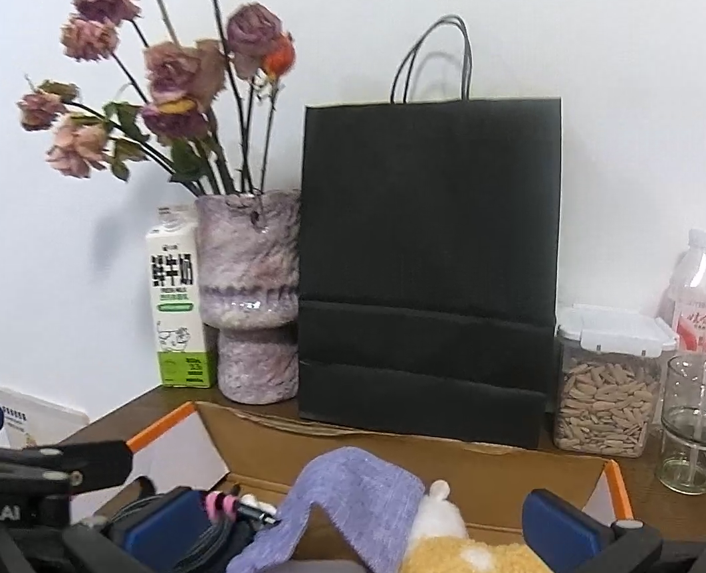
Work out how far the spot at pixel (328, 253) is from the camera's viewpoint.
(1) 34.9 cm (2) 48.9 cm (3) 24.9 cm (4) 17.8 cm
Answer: 2
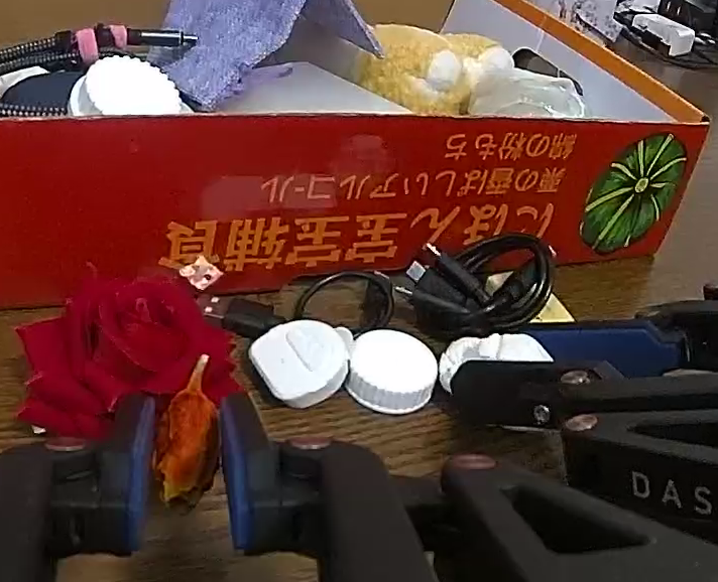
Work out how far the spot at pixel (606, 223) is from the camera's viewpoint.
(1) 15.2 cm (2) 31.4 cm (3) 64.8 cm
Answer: 2
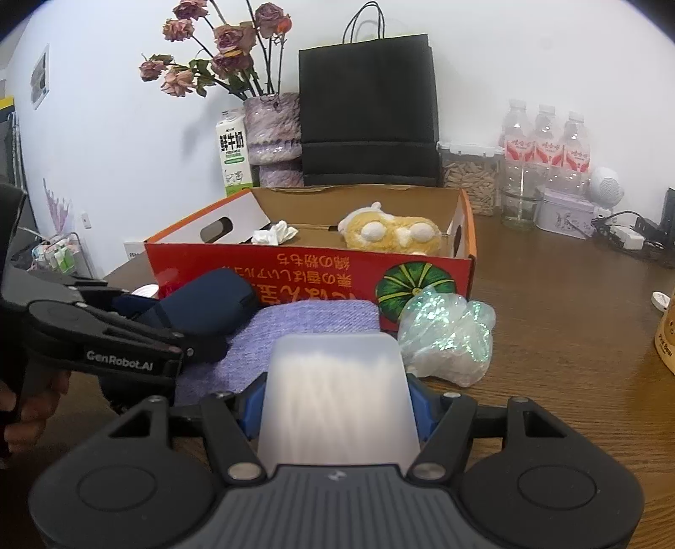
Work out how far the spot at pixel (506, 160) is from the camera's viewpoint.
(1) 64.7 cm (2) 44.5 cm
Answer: 2
